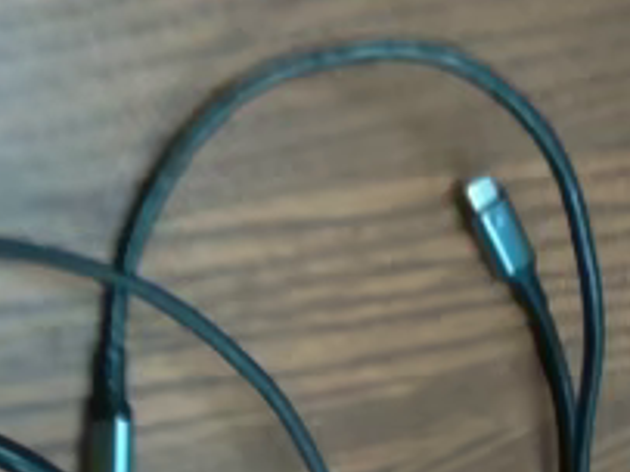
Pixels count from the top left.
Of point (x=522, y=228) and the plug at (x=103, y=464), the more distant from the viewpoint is point (x=522, y=228).
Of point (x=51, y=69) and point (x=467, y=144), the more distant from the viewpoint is point (x=467, y=144).
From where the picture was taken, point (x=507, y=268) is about 273 millimetres away.
